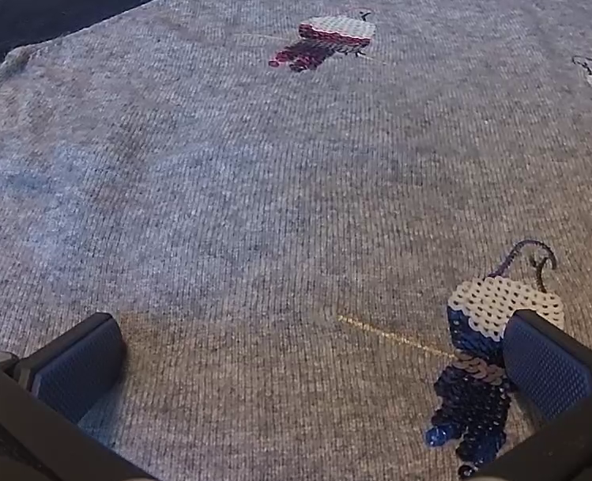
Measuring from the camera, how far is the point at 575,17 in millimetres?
287

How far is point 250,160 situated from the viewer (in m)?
0.192

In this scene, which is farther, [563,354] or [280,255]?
[280,255]

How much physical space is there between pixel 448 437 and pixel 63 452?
0.087 metres

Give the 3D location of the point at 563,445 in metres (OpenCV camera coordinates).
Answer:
(0.035, 0.028, 0.069)

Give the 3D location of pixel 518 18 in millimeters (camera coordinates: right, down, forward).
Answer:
(116, -114, 277)

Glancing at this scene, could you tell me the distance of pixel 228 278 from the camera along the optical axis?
0.522ft

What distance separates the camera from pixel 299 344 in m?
0.145

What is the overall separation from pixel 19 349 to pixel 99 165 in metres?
0.074

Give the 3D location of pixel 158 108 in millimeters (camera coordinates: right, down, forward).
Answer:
(-52, -49, 214)

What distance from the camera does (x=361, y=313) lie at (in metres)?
0.152

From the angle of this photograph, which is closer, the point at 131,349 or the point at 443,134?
the point at 131,349

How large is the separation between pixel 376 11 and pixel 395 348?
203 millimetres

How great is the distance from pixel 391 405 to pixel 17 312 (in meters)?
0.101

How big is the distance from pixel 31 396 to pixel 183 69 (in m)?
0.181

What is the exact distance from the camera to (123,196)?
181mm

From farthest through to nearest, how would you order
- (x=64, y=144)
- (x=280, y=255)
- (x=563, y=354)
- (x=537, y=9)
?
(x=537, y=9) → (x=64, y=144) → (x=280, y=255) → (x=563, y=354)

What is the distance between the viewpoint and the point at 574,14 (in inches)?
11.37

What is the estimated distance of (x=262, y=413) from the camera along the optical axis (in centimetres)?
13.2

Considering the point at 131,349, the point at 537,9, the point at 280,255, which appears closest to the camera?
the point at 131,349

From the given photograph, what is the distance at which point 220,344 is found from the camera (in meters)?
0.144

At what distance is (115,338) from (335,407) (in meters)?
0.054

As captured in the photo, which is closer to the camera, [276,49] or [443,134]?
[443,134]
